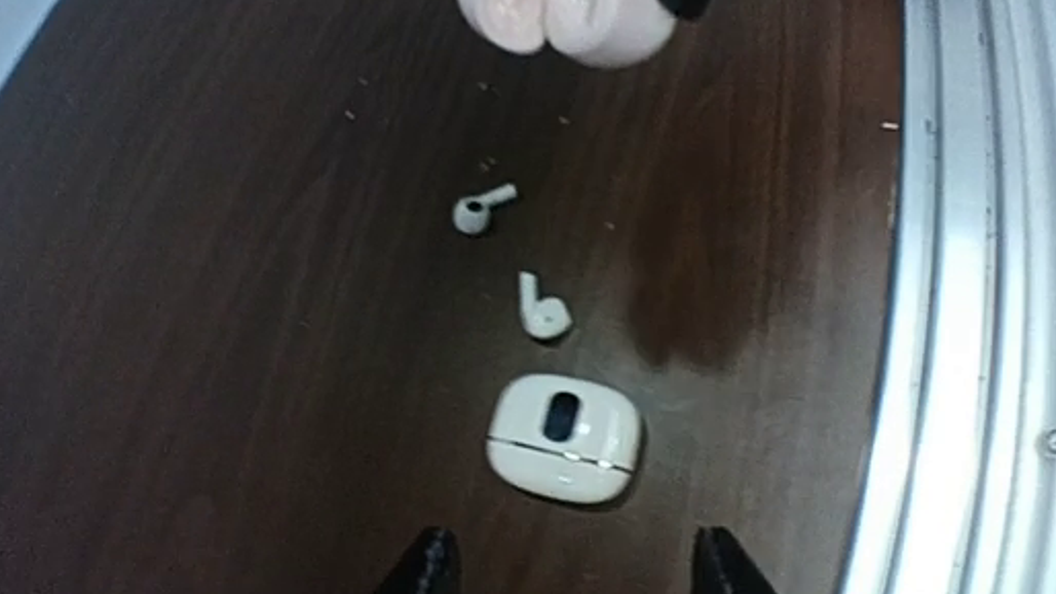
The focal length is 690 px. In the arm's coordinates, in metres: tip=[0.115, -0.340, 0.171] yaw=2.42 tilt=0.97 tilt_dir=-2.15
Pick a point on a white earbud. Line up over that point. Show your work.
White earbud: at (543, 315)
Where the gripper would land: (662, 565)
Offset right in the picture ≈ -0.043 m
Offset up in the picture ≈ 0.098 m
Picture right, in the arm's axes = (cos(yaw), sin(yaw)) = (cos(2.42), sin(2.42)) = (-0.751, 0.661)
Picture up, in the arm's axes = (-sin(yaw), cos(yaw)) = (-0.661, -0.751)
Move = offset right · picture right + offset up · picture up = -0.043 · (-0.751, 0.661) + 0.098 · (-0.661, -0.751) = (-0.032, -0.102) m
Goal = tip + move = (0.115, -0.340) + (-0.032, -0.102) = (0.083, -0.442) m
Distance to move = √((-0.032)² + (-0.102)²) = 0.107 m
Already lined up (within 0.02 m)? 0.107 ≥ 0.02, so no
